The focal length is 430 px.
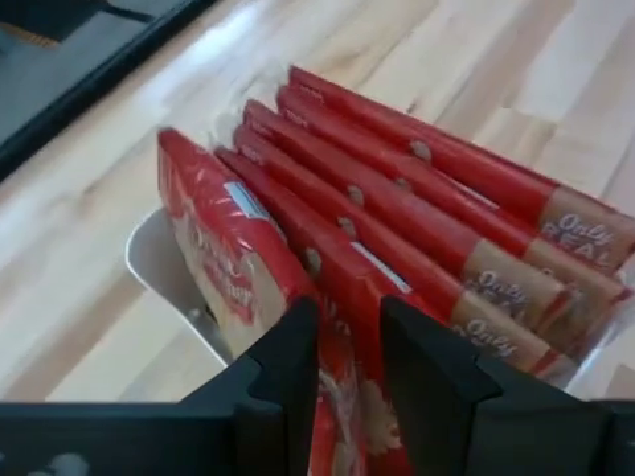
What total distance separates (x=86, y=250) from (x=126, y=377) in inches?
5.08

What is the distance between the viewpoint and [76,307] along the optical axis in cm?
32.7

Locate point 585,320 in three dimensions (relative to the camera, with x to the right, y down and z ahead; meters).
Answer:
(0.080, 0.025, 0.130)

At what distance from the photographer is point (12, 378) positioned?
0.299 m

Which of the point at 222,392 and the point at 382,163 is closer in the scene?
the point at 222,392

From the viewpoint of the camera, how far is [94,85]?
46.5 cm

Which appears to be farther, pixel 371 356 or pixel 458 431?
pixel 371 356

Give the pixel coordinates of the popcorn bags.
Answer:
(408, 225)

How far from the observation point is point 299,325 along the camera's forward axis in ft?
0.286

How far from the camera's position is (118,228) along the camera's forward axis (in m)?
0.367

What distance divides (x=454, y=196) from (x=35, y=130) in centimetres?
45.8

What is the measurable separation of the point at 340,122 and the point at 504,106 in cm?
25.2

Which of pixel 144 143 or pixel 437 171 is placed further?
pixel 144 143

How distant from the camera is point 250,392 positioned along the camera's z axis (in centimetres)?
6.1

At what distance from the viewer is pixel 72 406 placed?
0.114 ft

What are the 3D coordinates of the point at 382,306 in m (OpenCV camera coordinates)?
(0.015, 0.016, 0.101)

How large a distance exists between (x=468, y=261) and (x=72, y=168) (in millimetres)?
414

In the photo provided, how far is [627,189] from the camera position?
12.26 inches
